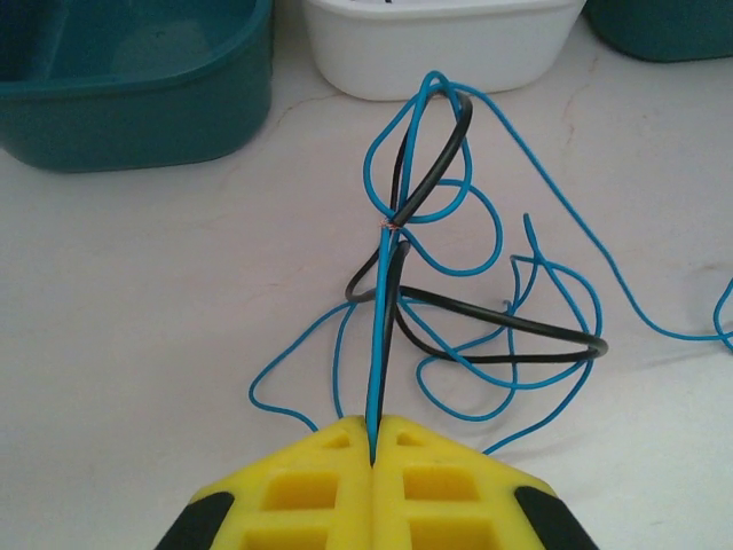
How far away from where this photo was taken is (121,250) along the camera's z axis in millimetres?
214

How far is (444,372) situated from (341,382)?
0.043 meters

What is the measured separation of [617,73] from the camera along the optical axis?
0.265m

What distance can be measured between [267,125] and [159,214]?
76 mm

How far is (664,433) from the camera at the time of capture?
0.568ft

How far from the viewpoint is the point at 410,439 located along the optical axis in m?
0.081

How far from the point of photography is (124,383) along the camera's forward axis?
0.608 ft

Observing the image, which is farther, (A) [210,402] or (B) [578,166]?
(B) [578,166]

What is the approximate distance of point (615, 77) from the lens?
0.264 meters

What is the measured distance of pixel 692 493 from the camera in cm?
16.4

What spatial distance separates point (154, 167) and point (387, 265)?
0.192m

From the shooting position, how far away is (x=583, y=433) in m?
0.174

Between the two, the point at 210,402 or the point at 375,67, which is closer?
the point at 210,402

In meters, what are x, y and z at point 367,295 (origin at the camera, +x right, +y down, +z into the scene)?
(0.000, 0.009, 0.200)

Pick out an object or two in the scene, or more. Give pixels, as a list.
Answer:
- blue cable (535, 267)
- black cable (511, 322)

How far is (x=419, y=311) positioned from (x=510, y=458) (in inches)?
2.69

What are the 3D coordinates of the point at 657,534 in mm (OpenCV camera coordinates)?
(103, 92, 158)

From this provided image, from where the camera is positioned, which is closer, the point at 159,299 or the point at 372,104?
the point at 159,299
